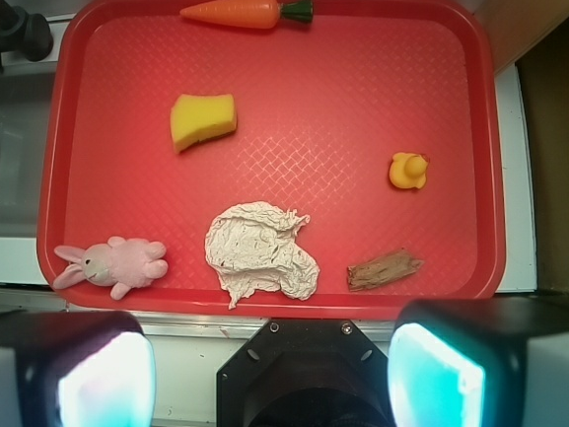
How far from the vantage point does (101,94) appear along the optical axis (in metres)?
0.31

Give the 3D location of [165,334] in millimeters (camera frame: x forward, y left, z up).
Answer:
(290, 109, -112)

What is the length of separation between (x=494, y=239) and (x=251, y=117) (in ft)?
0.80

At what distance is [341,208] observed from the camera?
11.85 inches

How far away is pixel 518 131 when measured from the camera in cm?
31.9

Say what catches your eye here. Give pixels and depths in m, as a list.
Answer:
- pink plush bunny (115, 262): 0.268 m
- tray (357, 121): 0.308 m
- yellow sponge (203, 121): 0.291 m
- crumpled white paper (256, 249): 0.279 m
- duck (409, 171): 0.295 m
- toy carrot (248, 13): 0.308 m

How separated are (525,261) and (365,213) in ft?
0.53

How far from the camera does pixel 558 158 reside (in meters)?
0.28

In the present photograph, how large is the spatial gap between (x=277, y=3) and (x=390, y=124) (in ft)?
0.53

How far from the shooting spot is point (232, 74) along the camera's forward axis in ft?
1.02

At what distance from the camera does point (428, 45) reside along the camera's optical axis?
1.048ft

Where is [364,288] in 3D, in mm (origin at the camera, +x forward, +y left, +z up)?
(291, -71, -66)

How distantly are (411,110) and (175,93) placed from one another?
22.8 centimetres

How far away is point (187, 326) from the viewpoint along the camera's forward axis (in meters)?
0.29

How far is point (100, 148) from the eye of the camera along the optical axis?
0.990ft
